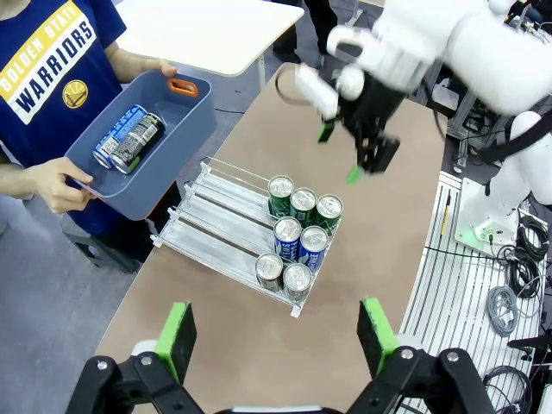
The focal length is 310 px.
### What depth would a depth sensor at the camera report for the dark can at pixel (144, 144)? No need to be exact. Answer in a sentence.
The range from the camera to the dark can at pixel (144, 144) is 529 mm.

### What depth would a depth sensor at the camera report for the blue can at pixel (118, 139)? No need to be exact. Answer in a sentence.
The range from the camera to the blue can at pixel (118, 139) is 521 mm.

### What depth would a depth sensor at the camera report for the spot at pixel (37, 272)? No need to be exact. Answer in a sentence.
The range from the camera to the spot at pixel (37, 272) is 1572 mm.

